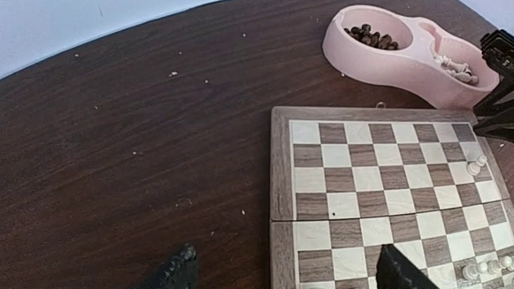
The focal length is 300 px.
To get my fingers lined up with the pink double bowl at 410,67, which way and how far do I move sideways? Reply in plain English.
It's 17.7 cm to the right.
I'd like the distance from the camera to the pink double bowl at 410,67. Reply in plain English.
Close to 40.4 cm.
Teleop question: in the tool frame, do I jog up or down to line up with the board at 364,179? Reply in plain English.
It's down in the gripper's frame.
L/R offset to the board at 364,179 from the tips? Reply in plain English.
Just about 7.9 cm to the right.
